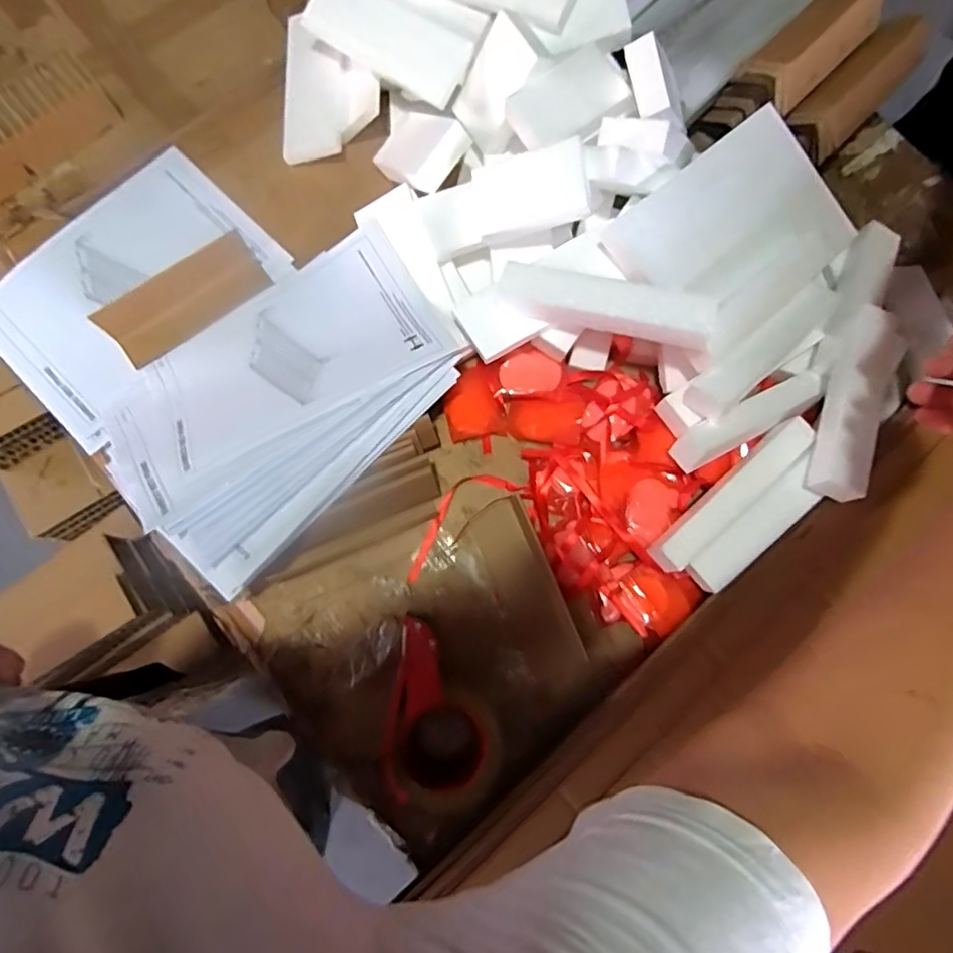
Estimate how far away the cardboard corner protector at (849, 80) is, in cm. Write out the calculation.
Endpoints: (801, 144), (924, 22)
Physical span ~ 19.4 cm
Span in pixels = sqrt((924 - 801)**2 + (144 - 22)**2) = 173 px
Focal length ~ 600 px
Distance = focal length * physical span / span in pixels = 600 * 19.4 / 173 = 67.3 cm
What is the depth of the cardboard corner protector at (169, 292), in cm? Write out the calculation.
Endpoints: (115, 342), (255, 255)
Physical span ~ 17.4 cm
Span in pixels = sqrt((255 - 115)**2 + (342 - 255)**2) = 165 px
Distance = focal length * physical span / span in pixels = 600 * 17.4 / 165 = 63.3 cm
